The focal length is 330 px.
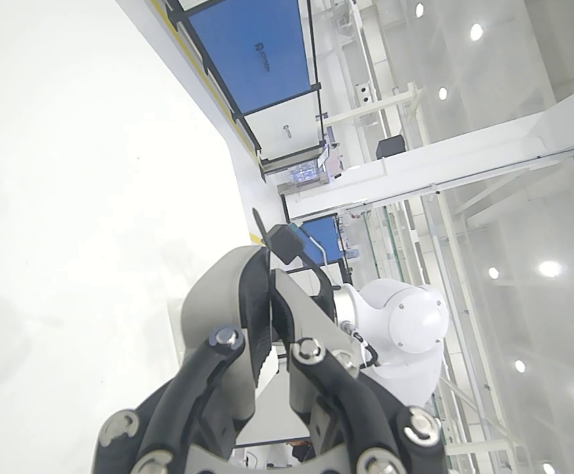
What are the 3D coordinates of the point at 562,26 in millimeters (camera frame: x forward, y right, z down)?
(2427, 2000, -1531)

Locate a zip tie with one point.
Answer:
(260, 228)

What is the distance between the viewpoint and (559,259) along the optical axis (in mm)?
2874

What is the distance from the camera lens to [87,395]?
203 millimetres

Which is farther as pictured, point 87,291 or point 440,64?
point 440,64

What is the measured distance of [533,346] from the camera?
3332mm

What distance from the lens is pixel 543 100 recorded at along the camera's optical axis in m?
2.682

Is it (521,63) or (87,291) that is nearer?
(87,291)

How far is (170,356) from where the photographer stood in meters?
0.318

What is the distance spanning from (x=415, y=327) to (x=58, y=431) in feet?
1.101

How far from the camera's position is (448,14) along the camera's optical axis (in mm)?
3574

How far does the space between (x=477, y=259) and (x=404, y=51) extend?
9.516ft

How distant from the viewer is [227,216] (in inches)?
26.07

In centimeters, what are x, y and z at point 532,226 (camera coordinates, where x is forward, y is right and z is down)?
(313.5, 235.7, -9.4)

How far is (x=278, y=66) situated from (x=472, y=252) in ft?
10.966

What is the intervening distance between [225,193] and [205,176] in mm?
111

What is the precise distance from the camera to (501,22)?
2933 millimetres

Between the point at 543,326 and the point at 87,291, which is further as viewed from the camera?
the point at 543,326
